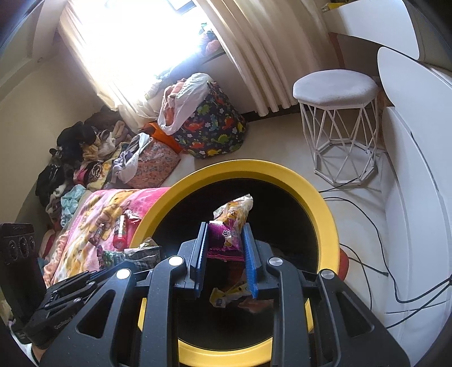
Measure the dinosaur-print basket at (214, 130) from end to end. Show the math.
Actual size ≈ 50.2 cm
Endpoints: (195, 157), (231, 103)
Apparent size = √((231 - 195)² + (157 - 103)²) = 65 px
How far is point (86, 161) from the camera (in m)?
1.38
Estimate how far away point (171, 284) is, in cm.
6.3
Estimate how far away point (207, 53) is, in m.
1.04
